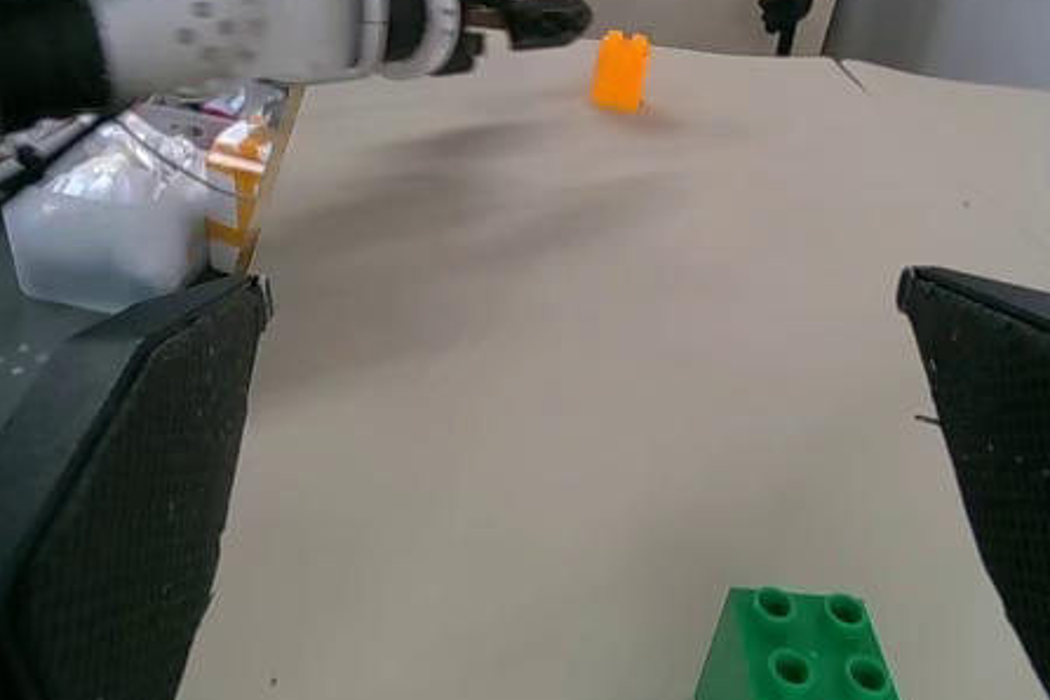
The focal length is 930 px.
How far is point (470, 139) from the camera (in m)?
0.496
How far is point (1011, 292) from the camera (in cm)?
9.1
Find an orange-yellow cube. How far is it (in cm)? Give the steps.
Location: (621, 57)
Endpoints: (615, 110), (625, 40)
Apparent span = √((625 - 615)² + (110 - 40)²) = 71 px
Physical span ≈ 4.3 cm
Depth = focal length × physical span / apparent span = 930 × 4.3 / 71 = 56.3 cm
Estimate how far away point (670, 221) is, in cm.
44.5
